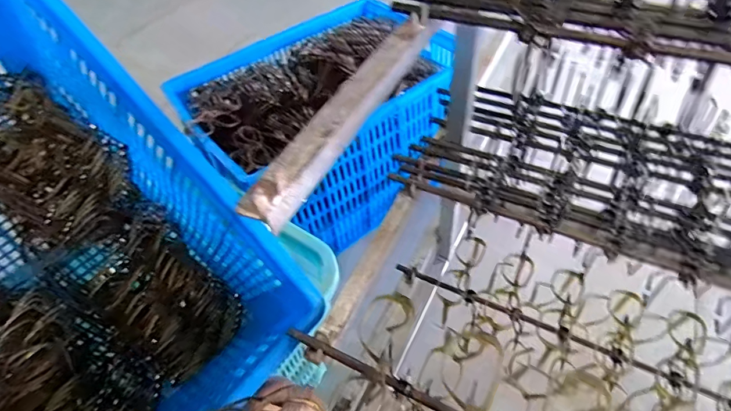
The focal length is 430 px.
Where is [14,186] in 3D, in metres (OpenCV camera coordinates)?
(-0.555, -0.031, 0.692)

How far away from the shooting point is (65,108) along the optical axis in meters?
0.774

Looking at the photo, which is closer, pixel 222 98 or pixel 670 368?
pixel 670 368

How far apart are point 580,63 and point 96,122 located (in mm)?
817

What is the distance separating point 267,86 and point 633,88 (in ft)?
2.555

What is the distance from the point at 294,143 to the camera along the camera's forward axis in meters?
0.366

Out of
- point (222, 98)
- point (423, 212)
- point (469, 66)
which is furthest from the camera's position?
point (222, 98)

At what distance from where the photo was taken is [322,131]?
0.371 m

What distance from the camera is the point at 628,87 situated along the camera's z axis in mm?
632

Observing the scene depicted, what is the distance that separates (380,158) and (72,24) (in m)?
0.632

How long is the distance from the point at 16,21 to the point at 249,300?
1.893 ft

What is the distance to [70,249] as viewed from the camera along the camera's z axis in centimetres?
73.6

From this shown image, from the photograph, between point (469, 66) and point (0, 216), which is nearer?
point (469, 66)

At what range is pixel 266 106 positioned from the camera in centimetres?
101.5

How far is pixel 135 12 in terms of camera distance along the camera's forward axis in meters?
1.891

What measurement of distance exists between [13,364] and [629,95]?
3.097ft

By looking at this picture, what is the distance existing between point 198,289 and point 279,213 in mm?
498

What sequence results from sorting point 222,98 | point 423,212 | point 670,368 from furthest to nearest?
1. point 222,98
2. point 423,212
3. point 670,368

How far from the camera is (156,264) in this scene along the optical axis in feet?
2.329

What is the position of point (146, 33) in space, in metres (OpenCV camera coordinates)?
(-0.987, -0.776, 1.934)

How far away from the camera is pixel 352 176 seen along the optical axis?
100.3 centimetres

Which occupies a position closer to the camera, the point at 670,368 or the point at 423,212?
the point at 670,368

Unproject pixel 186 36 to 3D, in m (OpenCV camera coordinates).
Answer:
(-0.879, -0.828, 2.104)
